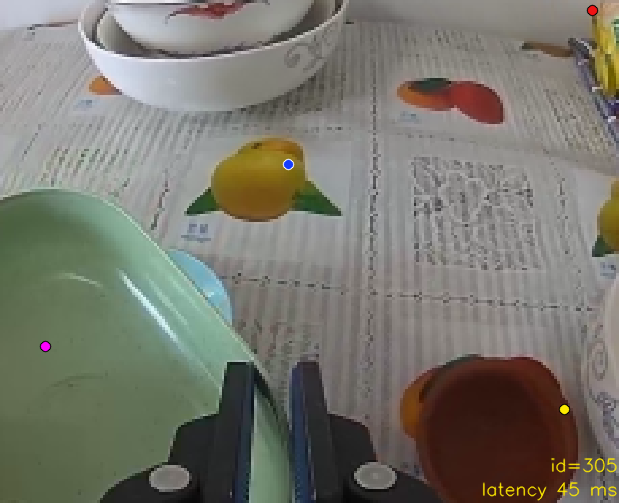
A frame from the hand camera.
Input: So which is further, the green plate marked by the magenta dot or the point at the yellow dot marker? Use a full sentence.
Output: Of the green plate marked by the magenta dot and the point at the yellow dot marker, the one farther from the camera is the point at the yellow dot marker.
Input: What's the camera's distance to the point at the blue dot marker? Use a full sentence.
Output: In camera coordinates, the point at the blue dot marker has a depth of 0.310m.
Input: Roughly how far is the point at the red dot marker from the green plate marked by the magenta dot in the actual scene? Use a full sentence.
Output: The 3D distance between the point at the red dot marker and the green plate marked by the magenta dot comes to 0.534m.
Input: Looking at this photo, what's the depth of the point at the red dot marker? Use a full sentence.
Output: In camera coordinates, the point at the red dot marker has a depth of 0.419m.
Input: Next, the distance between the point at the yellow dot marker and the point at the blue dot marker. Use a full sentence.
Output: The direct distance between the point at the yellow dot marker and the point at the blue dot marker works out to 0.207m.
